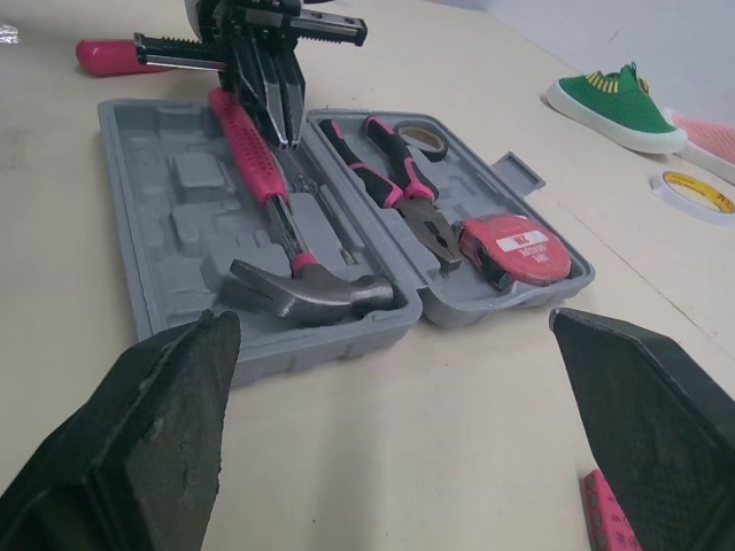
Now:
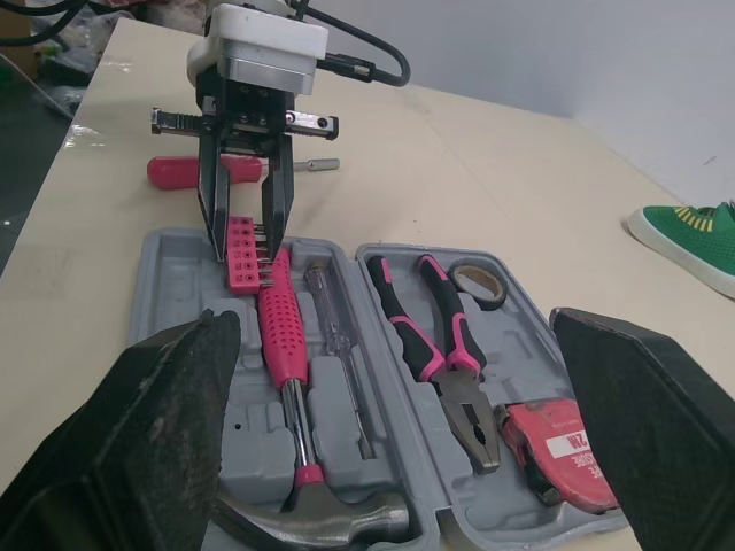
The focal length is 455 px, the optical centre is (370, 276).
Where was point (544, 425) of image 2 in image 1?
[494, 231]
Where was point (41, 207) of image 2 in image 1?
out of view
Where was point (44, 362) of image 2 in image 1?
[29, 219]
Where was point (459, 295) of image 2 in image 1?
[407, 146]
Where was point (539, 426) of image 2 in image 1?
[489, 232]
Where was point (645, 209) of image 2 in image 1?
[560, 81]
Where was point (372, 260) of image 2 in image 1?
[323, 122]
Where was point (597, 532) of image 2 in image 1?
[543, 294]
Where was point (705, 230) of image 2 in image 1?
[612, 91]
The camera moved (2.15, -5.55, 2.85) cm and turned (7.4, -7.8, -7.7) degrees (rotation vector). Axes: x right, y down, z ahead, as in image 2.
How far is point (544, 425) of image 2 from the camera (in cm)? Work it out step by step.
Same point in image 1: (494, 231)
Lens distortion: small
Corrected for the turn = (494, 231) rotated by (-7.4, 7.8, 7.7) degrees = (564, 311)
Parallax in y = 311 - 425 = -114 px
Pixels from centre = 311 - 276 = 35 px
Depth = (focal length * move down - pixels from centre * move ahead) / parallax = (455 * (-5.55) - 35 * 2.85) / (-114) = (-2525.25 - 99.75) / (-114) = -2625 / (-114) = 23.0 cm
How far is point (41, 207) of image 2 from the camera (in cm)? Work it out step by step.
Same point in image 1: out of view, so can't triangulate
Depth by eye: about 27.6 cm
